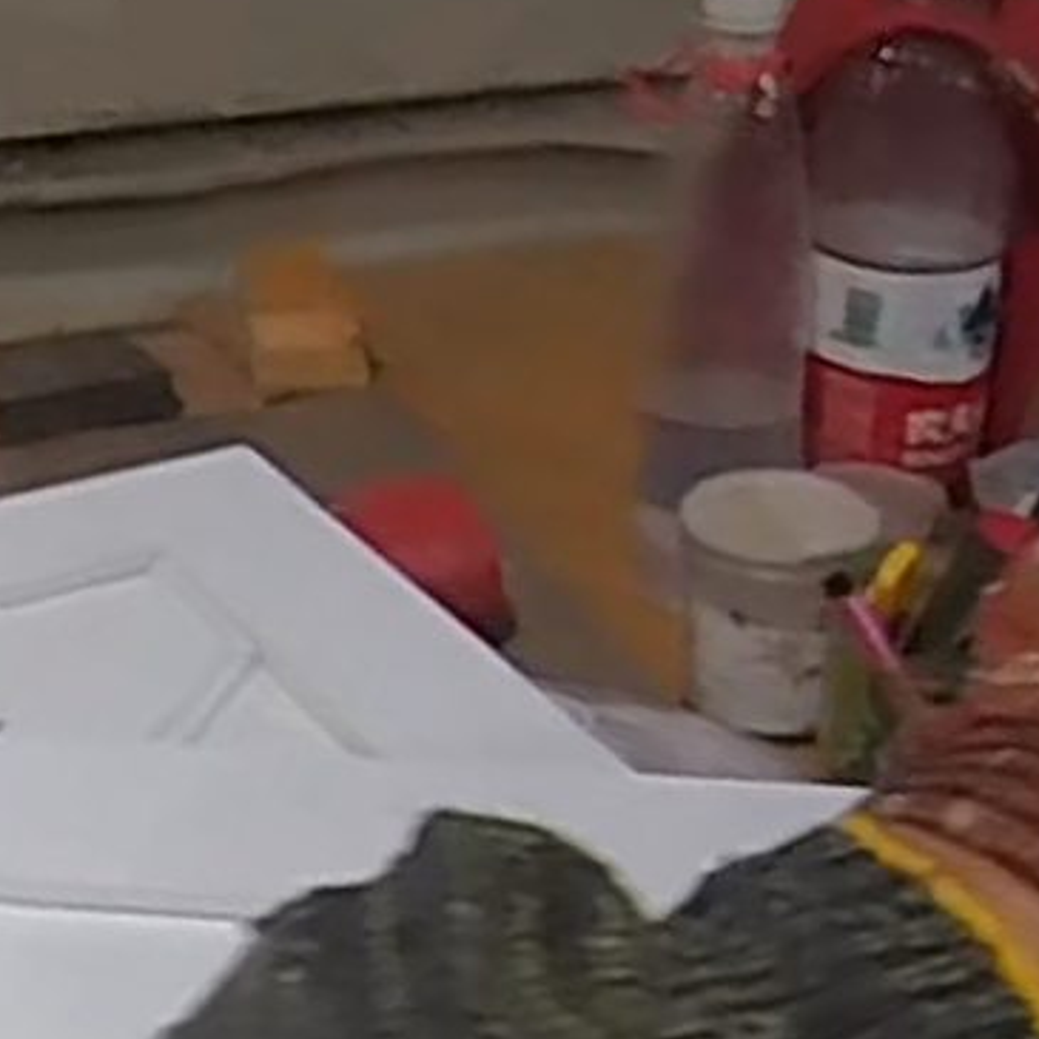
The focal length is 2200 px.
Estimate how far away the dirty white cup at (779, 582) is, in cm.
94.9
